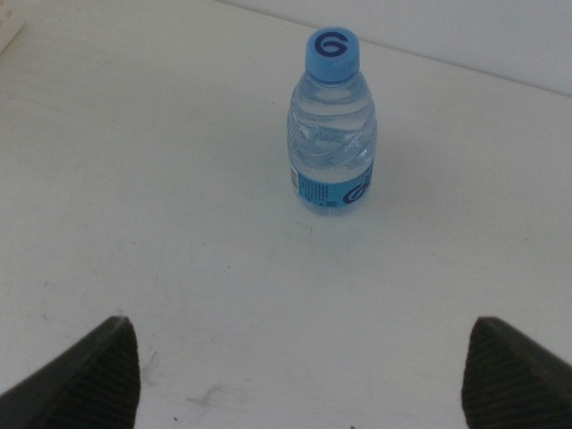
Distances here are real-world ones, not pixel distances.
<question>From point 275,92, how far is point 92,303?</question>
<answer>25.6 centimeters.</answer>
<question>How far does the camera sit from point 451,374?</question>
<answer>38.4 centimeters.</answer>
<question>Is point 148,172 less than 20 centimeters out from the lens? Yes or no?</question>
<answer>No.</answer>
